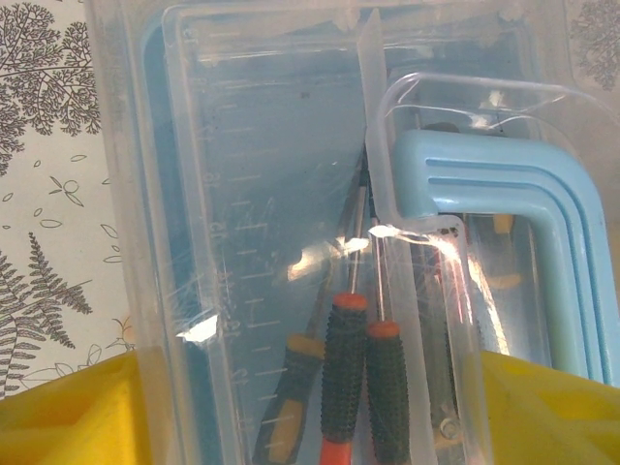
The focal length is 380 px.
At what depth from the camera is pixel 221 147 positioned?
20.1 cm

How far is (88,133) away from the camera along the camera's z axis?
192 mm

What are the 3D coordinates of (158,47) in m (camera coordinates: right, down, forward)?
(-0.082, -0.098, 0.197)

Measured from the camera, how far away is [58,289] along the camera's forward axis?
7.45 inches

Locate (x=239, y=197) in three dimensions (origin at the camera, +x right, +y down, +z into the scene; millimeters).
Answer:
(-39, -19, 202)

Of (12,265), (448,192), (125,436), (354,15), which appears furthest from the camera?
(354,15)

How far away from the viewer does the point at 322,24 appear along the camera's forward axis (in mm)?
212

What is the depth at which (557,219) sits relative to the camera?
0.297ft

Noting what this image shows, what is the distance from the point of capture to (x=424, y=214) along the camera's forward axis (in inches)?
3.43

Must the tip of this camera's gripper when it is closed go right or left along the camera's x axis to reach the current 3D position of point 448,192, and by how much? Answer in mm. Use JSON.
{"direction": "right", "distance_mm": 29}

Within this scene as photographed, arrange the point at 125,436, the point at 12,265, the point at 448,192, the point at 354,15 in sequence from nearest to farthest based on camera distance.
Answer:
the point at 125,436 → the point at 448,192 → the point at 12,265 → the point at 354,15

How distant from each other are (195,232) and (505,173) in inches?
6.08

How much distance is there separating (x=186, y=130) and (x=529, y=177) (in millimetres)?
166

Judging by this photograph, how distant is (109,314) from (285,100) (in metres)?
0.146

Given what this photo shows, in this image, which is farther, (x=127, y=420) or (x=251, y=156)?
(x=251, y=156)

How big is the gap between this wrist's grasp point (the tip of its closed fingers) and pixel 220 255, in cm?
12.0

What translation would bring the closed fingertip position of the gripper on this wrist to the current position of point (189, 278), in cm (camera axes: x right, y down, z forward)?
(-6.7, -1.1, 10.4)

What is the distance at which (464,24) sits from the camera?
8.86 inches

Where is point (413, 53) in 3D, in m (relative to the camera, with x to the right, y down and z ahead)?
(0.059, -0.105, 0.221)

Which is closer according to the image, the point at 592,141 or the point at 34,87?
the point at 34,87

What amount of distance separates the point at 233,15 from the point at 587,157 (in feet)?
0.729

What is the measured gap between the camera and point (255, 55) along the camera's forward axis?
205mm

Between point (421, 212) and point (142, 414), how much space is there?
0.073 metres

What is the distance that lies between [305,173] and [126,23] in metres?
0.121

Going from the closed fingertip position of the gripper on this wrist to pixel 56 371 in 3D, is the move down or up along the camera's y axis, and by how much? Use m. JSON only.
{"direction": "down", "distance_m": 0.036}

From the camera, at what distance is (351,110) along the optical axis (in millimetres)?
210

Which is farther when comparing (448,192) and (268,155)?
(268,155)
